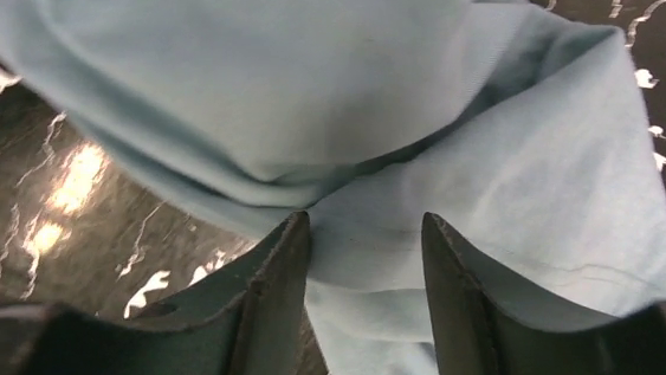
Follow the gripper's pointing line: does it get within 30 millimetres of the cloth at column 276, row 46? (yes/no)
No
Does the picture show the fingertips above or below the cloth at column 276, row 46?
Below
